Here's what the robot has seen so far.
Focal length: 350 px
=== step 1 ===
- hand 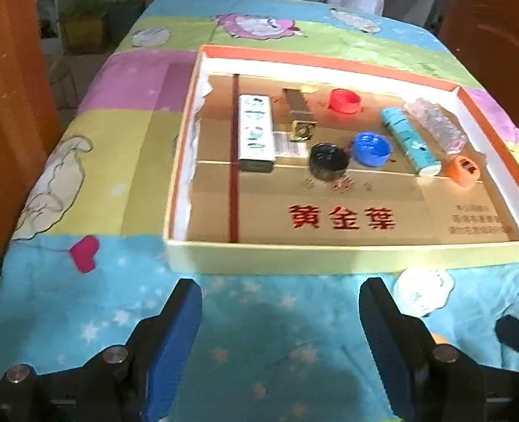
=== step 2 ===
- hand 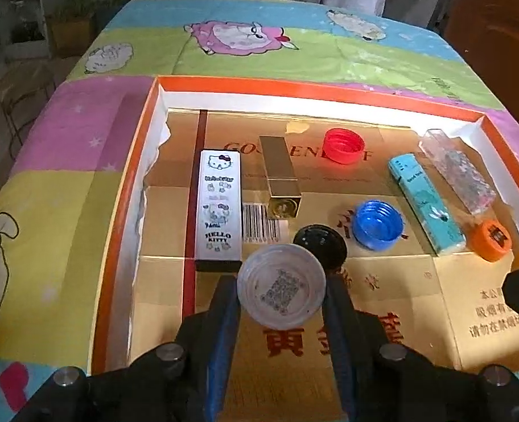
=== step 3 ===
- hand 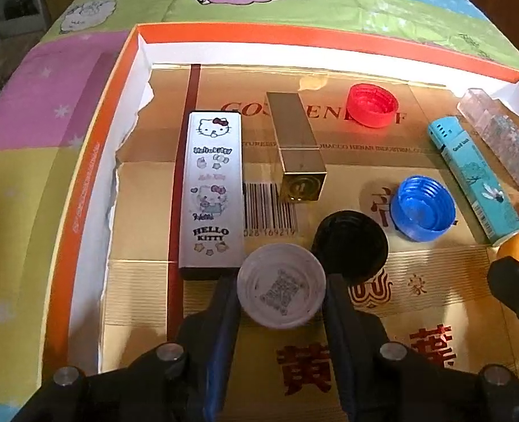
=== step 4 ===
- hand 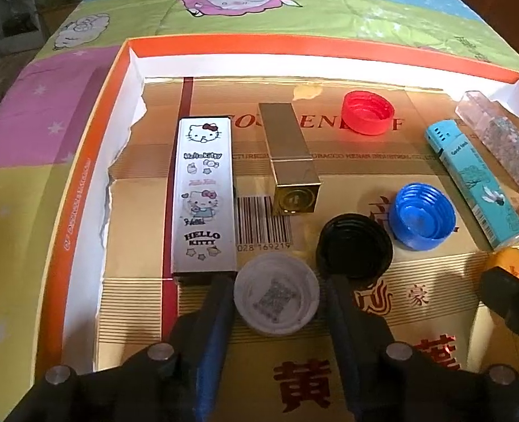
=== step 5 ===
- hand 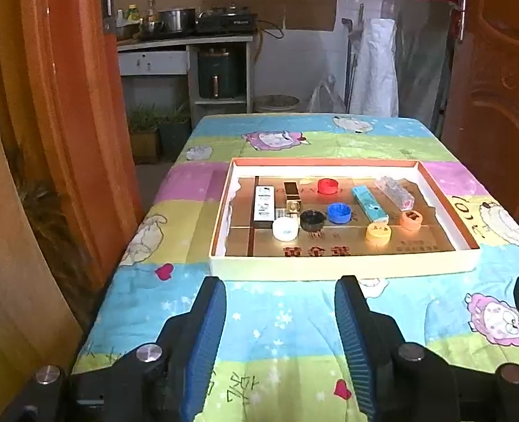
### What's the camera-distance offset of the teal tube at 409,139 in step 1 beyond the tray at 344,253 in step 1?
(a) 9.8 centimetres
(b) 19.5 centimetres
(a)

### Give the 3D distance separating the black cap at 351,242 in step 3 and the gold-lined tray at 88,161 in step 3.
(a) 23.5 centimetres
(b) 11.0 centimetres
(b)

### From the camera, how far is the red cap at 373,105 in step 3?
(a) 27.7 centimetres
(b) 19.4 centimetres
(b)

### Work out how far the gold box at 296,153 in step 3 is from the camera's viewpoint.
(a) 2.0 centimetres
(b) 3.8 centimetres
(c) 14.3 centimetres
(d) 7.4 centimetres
(c)

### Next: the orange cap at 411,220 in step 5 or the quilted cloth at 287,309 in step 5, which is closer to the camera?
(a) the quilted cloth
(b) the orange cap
(a)

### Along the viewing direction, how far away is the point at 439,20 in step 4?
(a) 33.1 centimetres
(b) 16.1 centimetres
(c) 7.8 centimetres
(a)

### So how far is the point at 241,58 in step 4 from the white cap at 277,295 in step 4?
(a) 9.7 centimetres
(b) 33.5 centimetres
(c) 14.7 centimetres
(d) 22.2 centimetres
(c)

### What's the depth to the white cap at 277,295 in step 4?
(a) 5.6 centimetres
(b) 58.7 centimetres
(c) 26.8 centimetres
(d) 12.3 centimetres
(d)

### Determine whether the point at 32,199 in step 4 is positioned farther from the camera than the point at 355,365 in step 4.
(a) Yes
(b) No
(a)

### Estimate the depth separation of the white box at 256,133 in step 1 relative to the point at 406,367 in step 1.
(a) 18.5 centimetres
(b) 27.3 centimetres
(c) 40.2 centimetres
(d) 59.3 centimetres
(a)

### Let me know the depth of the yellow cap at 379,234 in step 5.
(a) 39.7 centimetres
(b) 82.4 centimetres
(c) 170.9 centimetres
(a)

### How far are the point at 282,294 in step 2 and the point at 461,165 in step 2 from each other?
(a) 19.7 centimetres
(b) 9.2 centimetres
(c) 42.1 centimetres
(a)

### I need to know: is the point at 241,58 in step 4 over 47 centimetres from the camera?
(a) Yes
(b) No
(b)

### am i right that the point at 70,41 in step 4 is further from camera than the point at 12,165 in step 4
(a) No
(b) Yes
(b)

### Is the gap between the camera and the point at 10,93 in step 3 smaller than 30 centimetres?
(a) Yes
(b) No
(a)

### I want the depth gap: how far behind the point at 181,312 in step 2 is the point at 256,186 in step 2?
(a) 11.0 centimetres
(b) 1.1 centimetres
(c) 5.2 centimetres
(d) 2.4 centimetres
(c)

